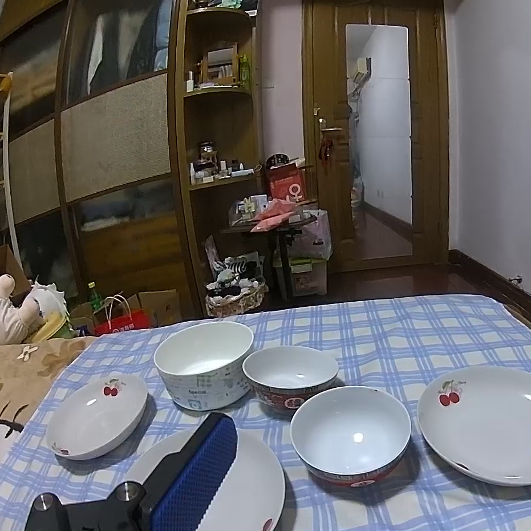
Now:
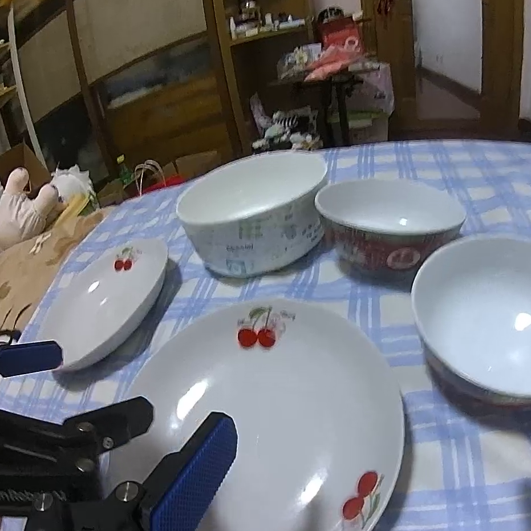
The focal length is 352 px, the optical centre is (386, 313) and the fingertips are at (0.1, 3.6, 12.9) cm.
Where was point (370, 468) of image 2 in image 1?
[269, 517]
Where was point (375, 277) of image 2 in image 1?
[282, 414]
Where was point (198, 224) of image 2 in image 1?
[169, 374]
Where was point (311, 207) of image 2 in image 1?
[241, 369]
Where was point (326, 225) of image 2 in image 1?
[250, 381]
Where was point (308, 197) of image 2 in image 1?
[239, 361]
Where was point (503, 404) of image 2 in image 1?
[337, 482]
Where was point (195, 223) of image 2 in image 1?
[168, 373]
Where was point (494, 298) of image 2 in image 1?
[346, 424]
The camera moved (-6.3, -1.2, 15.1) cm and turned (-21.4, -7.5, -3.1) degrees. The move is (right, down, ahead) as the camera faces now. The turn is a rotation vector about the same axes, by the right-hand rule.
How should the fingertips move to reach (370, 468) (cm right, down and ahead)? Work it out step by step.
Match in image 1: (269, 517)
Lens distortion: too large to triangulate
Depth by eye: about 16.3 cm
Right of the camera: about -0.8 cm
Down from the camera: about 7.7 cm
Offset = (right, down, depth) - fingertips = (-0.8, 7.7, 16.3) - (0.1, 3.6, 12.9) = (-0.9, 4.1, 3.4) cm
Between the fingers? no
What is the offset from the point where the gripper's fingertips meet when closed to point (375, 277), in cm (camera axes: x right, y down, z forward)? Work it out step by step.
Match in image 1: (282, 414)
Lens distortion: too large to triangulate
Depth by eye: about 26.1 cm
Right of the camera = (x - centre x) * depth / focal length = (375 - 386) * 26.1 / 352 = -0.8 cm
Down from the camera = (y - centre y) * depth / focal length = (277 - 313) * 26.1 / 352 = -2.7 cm
Offset = (right, down, depth) - fingertips = (-0.8, -2.7, 26.1) - (0.1, 3.6, 12.9) = (-0.9, -6.3, 13.2) cm
Between the fingers? no
